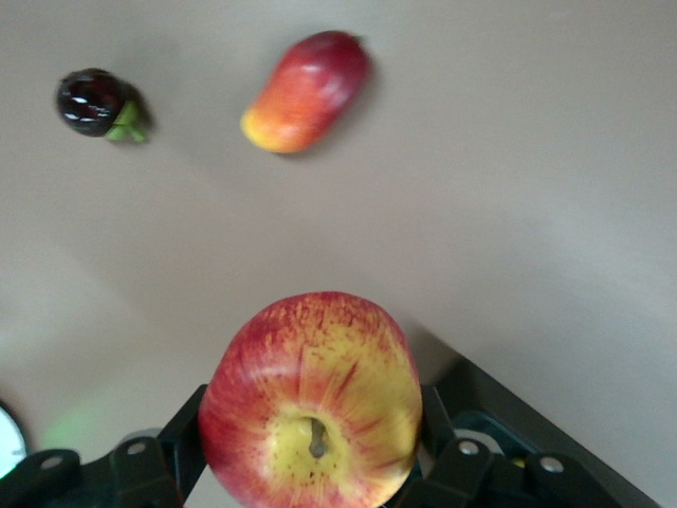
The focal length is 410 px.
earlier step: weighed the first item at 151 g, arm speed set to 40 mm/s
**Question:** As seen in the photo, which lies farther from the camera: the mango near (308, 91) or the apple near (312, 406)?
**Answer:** mango

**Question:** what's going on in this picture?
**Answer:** a black gripper has a red and yellow apple between its fingers, with a mango and a small dark eggplant-like item lying on a pale surface.

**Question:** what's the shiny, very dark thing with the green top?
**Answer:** looks like a small eggplant

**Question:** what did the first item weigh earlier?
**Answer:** the first item weighed 151 g.

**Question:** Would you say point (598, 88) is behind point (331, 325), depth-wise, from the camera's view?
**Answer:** Yes

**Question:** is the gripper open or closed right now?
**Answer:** closed around an apple

